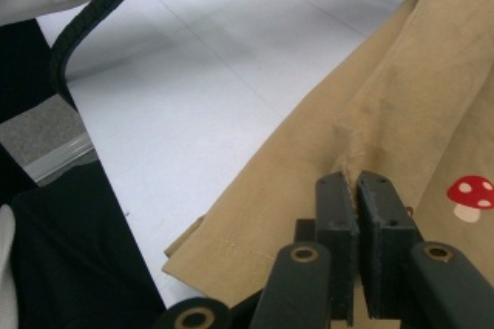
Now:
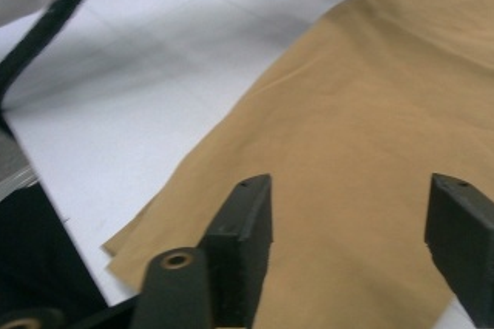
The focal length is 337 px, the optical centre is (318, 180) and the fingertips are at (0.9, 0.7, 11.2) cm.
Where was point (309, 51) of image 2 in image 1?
[381, 46]
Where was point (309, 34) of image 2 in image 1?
[383, 26]
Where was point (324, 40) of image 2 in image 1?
[400, 30]
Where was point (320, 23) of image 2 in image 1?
[398, 12]
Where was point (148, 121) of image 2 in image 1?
[210, 115]
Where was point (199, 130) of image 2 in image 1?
[261, 132]
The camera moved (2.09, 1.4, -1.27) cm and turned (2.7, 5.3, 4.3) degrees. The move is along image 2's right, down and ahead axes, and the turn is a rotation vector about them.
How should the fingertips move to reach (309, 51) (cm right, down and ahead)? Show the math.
Match in image 1: (381, 46)
Lens distortion: small
With the camera's turn undone = (381, 46) rotated by (-2.7, -5.3, -4.3) degrees = (339, 62)
Parallax in x = 339 - 309 = 30 px
Pixels from centre = 339 - 318 = 21 px
Depth = (focal length * move right - pixels from centre * move ahead) / parallax = (337 * 2.09 - 21 * (-1.27)) / 30 = (704.33 - (-26.67)) / 30 = 731 / 30 = 24.4 cm
Right of the camera = (x - centre x) * depth / focal length = (309 - 318) * 24.4 / 337 = -0.7 cm
Down from the camera = (y - centre y) * depth / focal length = (51 - 180) * 24.4 / 337 = -9.3 cm
From the fingertips = (right, down, depth) - fingertips = (-0.7, -9.3, 24.4) - (0.9, 0.7, 11.2) = (-1.6, -10.0, 13.2) cm
Between the fingers? no
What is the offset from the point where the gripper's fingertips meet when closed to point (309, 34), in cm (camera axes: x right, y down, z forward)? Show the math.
Match in image 1: (383, 26)
Lens distortion: small
With the camera's turn undone = (383, 26) rotated by (-2.7, -5.3, -4.3) degrees = (339, 43)
Parallax in x = 339 - 309 = 30 px
Pixels from centre = 339 - 318 = 21 px
Depth = (focal length * move right - pixels from centre * move ahead) / parallax = (337 * 2.09 - 21 * (-1.27)) / 30 = (704.33 - (-26.67)) / 30 = 731 / 30 = 24.4 cm
Right of the camera = (x - centre x) * depth / focal length = (309 - 318) * 24.4 / 337 = -0.7 cm
Down from the camera = (y - centre y) * depth / focal length = (34 - 180) * 24.4 / 337 = -10.6 cm
From the fingertips = (right, down, depth) - fingertips = (-0.7, -10.6, 24.4) - (0.9, 0.7, 11.2) = (-1.6, -11.3, 13.2) cm
Between the fingers? no
